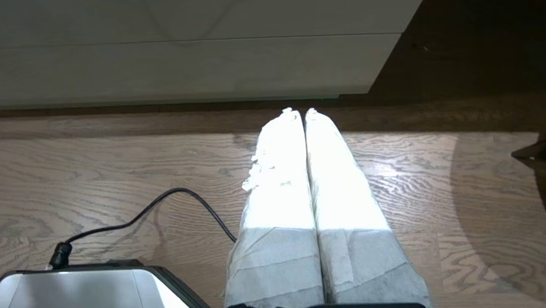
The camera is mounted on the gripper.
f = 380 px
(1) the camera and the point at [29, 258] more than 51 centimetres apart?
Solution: Yes.
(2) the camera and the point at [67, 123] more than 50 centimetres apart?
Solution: Yes.
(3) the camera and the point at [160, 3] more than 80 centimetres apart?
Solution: No.
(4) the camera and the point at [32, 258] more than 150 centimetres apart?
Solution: No.
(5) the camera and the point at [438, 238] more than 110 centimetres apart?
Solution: No.
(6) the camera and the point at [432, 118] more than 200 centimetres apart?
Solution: No.
